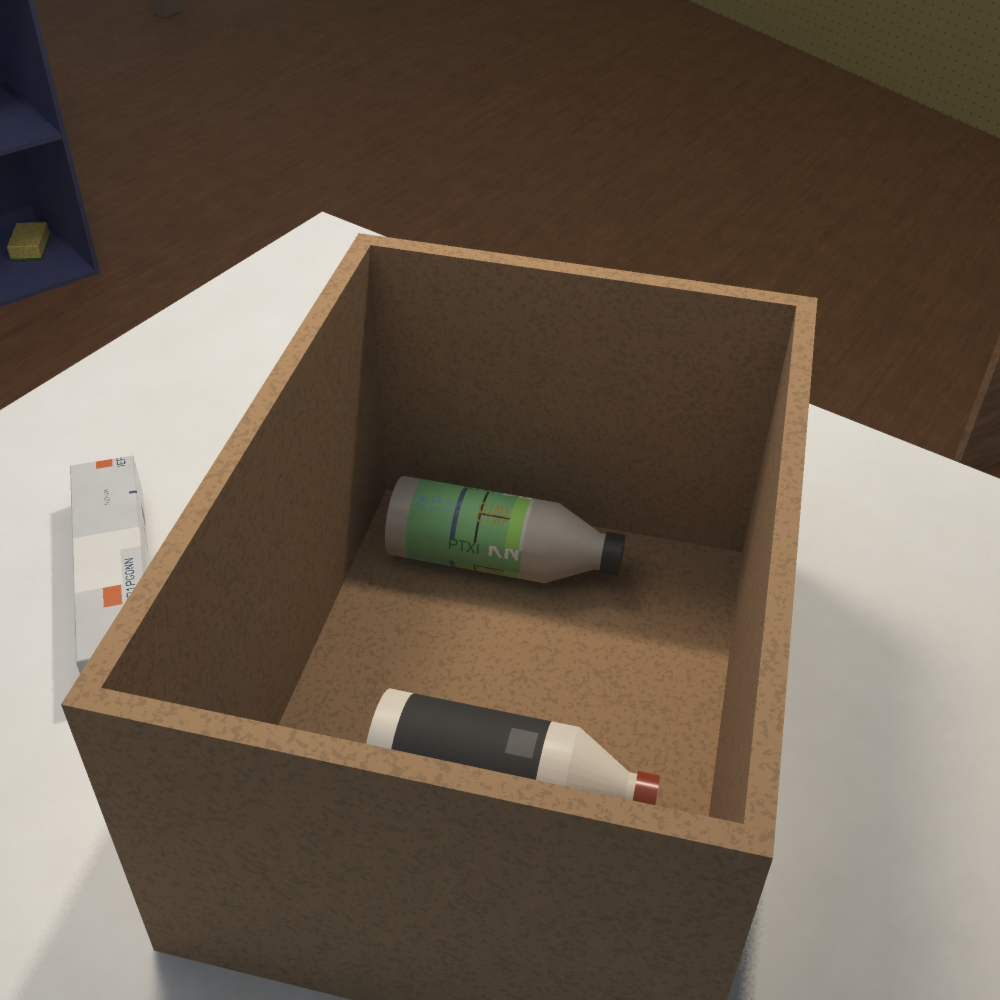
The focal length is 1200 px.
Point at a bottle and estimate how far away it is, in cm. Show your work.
Pixel: (495, 533)
Edges: (387, 513), (622, 556)
Size in pixels = √((622 − 387)² + (556 − 513)²) = 239 px
Actual size ≈ 16.7 cm
Depth = focal length × actual size / size in pixels = 1200 × 16.7 / 239 = 83.8 cm
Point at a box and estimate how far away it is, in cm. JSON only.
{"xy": [105, 546], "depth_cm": 83.3}
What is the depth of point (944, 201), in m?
2.917
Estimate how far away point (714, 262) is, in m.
2.695
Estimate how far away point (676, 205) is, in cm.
288.0
